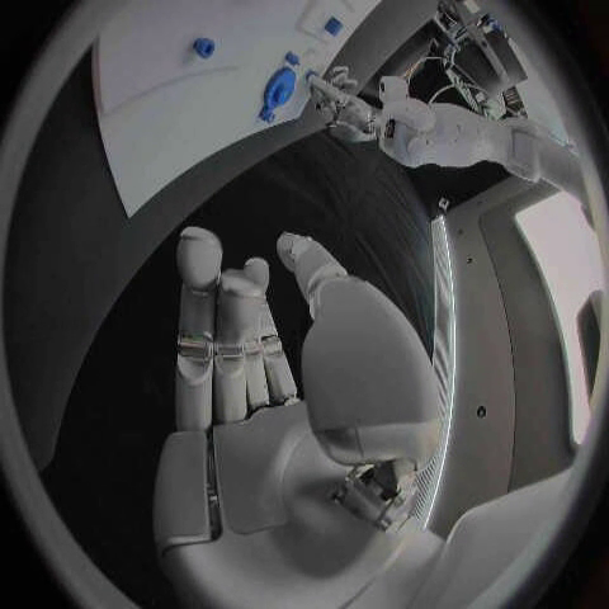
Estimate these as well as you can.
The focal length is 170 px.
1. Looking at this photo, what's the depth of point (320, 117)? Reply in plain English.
Maybe 425mm.
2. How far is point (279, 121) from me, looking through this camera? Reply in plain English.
Its depth is about 269mm.
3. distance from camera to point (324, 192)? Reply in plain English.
Point (324, 192) sits about 881mm away.
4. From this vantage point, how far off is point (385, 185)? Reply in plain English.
1420mm or so.
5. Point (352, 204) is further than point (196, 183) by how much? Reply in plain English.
That's about 791mm.
